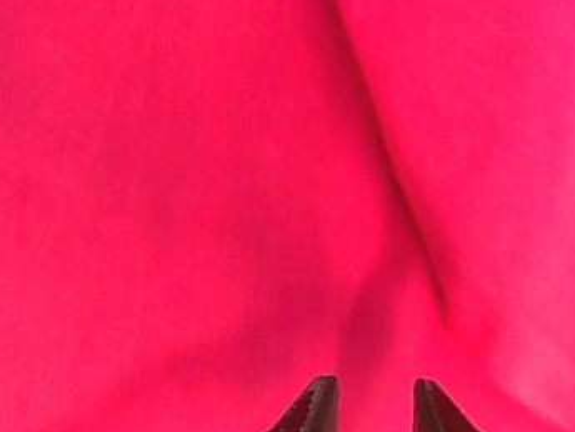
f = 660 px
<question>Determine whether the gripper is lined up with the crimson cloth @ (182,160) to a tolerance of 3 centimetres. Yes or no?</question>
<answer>no</answer>
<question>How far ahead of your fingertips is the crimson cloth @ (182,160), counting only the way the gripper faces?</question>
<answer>approximately 3.0 centimetres</answer>
